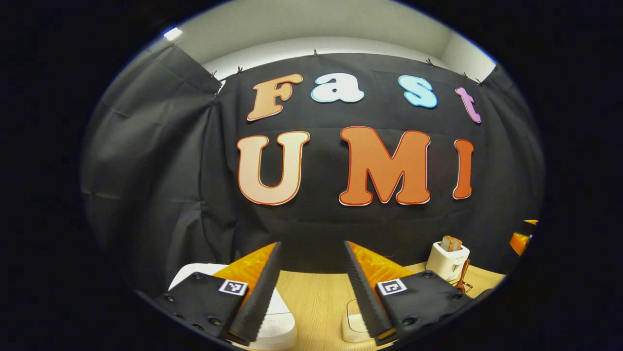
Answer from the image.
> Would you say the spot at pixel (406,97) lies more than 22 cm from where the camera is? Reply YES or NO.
YES
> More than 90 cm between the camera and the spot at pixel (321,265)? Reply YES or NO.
NO
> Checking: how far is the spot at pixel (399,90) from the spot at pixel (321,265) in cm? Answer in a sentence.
That's roughly 93.6 cm.
